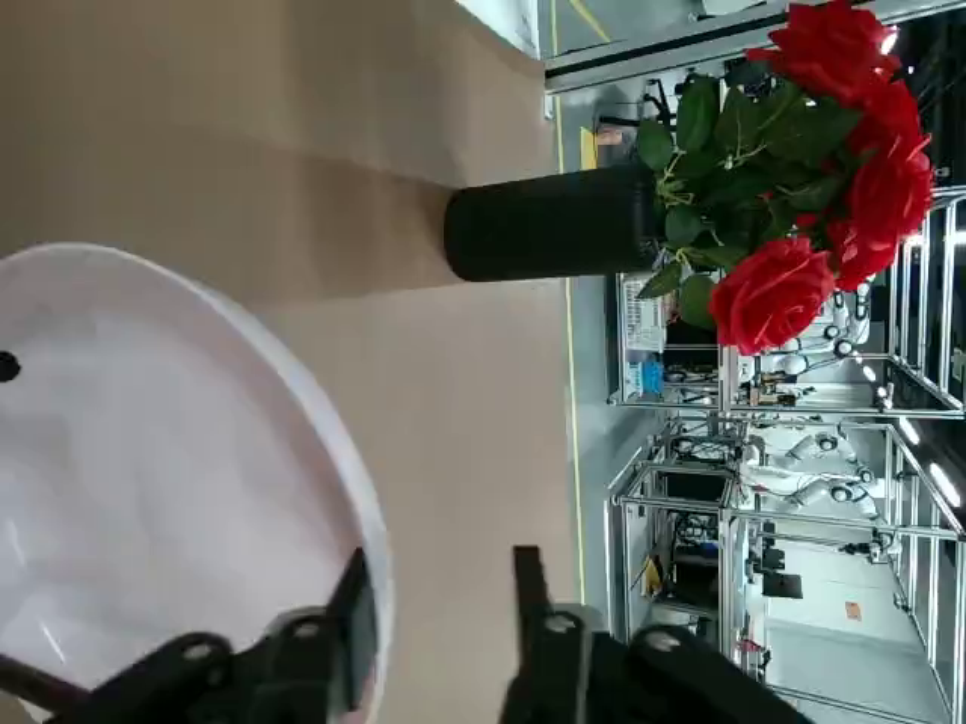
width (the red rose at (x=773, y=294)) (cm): 9.3
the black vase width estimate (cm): 9.1
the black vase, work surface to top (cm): 18.9
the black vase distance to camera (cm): 49.7
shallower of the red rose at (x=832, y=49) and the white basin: white basin
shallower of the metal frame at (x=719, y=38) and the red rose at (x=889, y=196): red rose
